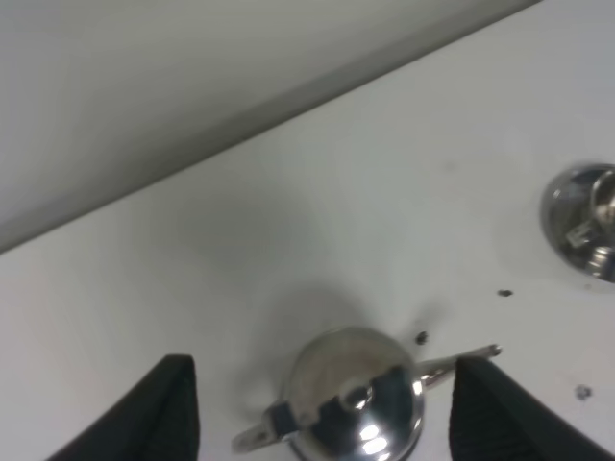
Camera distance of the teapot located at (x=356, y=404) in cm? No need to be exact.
30 centimeters

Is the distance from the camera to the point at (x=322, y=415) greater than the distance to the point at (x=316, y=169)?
nope

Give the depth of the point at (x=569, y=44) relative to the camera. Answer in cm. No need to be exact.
50 centimeters

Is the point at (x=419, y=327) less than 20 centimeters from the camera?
nope

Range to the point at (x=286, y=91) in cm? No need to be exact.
51 centimeters

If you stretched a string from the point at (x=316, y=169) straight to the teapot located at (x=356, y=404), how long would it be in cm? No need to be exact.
21 centimeters

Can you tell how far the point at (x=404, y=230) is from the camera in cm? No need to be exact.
43 centimeters

